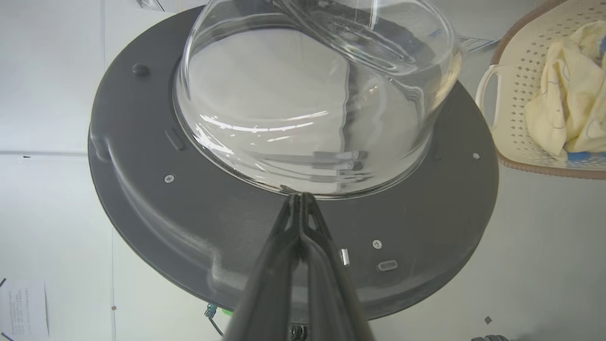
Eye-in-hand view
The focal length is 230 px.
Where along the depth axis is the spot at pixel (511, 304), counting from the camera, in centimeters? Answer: The depth is 45.8 centimeters.
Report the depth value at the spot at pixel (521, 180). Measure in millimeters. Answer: The depth is 473 millimeters.
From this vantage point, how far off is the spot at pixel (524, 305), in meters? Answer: 0.432 meters from the camera.
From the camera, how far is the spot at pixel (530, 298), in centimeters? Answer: The depth is 42.4 centimeters.
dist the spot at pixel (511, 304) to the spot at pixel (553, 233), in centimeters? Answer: 17.1 centimeters
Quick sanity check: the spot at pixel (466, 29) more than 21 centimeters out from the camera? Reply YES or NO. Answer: YES
